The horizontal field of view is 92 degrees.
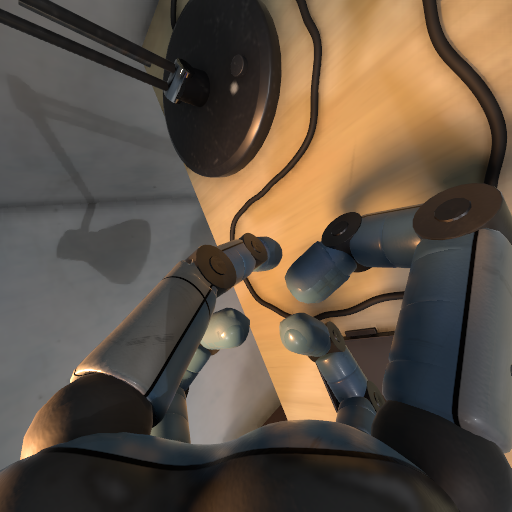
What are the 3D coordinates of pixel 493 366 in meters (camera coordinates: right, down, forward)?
(0.037, 0.017, 0.039)

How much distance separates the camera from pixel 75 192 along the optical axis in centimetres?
60.2

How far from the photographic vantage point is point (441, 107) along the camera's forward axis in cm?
15.0

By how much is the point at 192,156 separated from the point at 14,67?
25.8 cm

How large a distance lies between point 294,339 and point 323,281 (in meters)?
0.04

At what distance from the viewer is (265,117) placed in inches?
8.60

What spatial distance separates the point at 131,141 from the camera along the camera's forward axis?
0.51 meters

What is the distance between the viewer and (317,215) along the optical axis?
0.22 meters

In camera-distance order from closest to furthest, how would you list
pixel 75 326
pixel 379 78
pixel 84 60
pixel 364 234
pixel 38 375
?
pixel 364 234 < pixel 379 78 < pixel 84 60 < pixel 38 375 < pixel 75 326

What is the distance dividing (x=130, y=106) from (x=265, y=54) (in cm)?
33.5

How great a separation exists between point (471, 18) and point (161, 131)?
1.687ft

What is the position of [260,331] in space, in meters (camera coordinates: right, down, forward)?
(0.005, 0.092, 0.302)

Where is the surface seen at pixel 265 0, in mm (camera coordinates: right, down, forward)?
(8, -214, 207)

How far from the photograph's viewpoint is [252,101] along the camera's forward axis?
0.22 m

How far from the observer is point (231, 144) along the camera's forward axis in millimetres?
242

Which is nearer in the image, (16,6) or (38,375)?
(16,6)

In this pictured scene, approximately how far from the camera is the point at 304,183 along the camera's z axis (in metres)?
0.22

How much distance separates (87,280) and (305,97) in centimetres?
64.1

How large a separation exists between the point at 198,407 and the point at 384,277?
2.254 ft

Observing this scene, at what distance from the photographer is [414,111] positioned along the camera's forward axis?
15.9 cm

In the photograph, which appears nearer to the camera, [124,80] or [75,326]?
[124,80]

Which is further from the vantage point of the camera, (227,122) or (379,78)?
(227,122)

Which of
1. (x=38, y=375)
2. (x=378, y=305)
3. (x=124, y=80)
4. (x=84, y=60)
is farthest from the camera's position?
(x=38, y=375)
